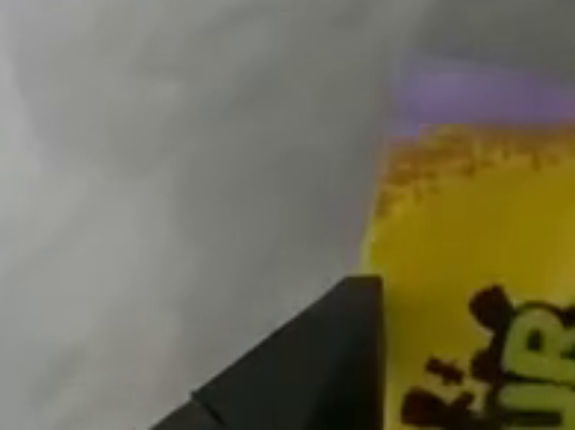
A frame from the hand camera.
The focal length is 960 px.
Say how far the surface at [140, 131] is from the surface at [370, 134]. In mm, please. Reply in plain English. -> From the surface at [140, 131] to the surface at [370, 134] it is 26 mm.
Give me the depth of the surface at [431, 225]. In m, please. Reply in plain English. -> Measured from the camera, the surface at [431, 225] is 0.10 m away.
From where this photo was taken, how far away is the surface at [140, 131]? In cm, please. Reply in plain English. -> The surface at [140, 131] is at a depth of 11 cm.
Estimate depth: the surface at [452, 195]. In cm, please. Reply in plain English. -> Seen from the camera, the surface at [452, 195] lies at a depth of 10 cm.
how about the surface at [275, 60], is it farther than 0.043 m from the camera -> yep
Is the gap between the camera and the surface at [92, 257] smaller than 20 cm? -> yep
